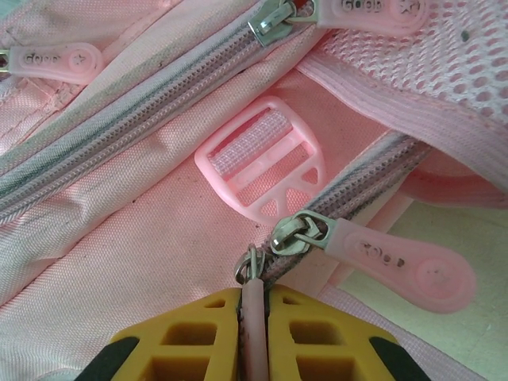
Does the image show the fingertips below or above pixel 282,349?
above
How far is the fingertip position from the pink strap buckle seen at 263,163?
5 centimetres
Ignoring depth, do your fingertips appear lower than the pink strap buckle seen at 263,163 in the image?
yes
